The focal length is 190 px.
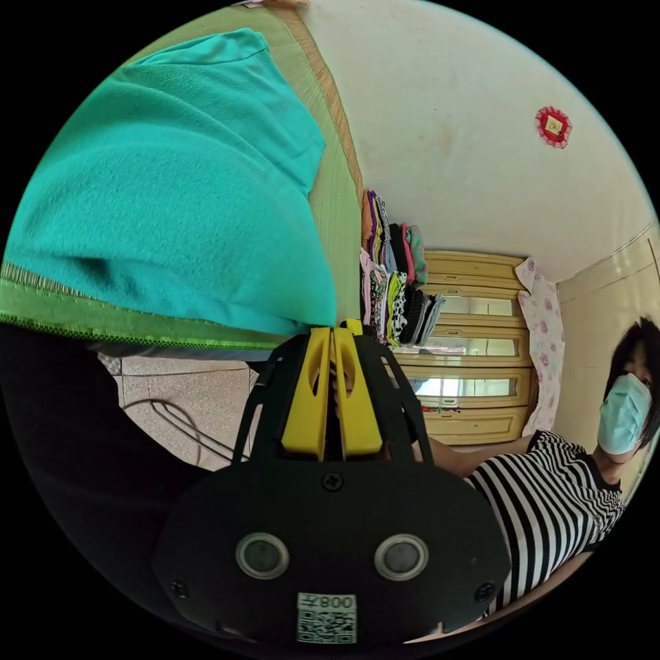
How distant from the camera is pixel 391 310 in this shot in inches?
36.45

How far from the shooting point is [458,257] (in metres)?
1.604

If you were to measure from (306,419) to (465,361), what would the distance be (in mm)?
1958

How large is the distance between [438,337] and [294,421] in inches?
73.81

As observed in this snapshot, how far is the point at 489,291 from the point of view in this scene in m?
1.504

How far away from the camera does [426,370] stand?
65.17 inches

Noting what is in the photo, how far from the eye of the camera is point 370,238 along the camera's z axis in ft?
3.120

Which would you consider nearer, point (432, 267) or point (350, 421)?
point (350, 421)

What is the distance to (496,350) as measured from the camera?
1.488 m

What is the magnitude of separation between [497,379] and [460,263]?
1.201 metres

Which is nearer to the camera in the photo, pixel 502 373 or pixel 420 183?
pixel 420 183

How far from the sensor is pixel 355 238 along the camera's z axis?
80.4 centimetres

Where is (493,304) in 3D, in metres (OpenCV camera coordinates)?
(1.594, -0.317, 1.516)

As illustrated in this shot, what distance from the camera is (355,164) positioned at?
783mm

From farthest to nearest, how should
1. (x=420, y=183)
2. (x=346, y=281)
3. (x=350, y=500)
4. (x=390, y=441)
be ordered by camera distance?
(x=420, y=183), (x=346, y=281), (x=390, y=441), (x=350, y=500)

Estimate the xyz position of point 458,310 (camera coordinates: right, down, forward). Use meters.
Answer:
(1.190, -0.244, 1.606)

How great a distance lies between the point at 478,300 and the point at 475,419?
116.9 centimetres

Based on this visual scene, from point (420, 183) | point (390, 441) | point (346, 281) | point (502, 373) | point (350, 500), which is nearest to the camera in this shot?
point (350, 500)

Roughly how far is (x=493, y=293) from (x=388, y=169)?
151.3cm

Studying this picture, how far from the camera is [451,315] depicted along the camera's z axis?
1621 millimetres

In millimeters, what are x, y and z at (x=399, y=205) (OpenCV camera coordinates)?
(489, -961, 1193)

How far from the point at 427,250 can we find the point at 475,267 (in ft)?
1.704

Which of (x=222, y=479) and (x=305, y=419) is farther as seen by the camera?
(x=305, y=419)
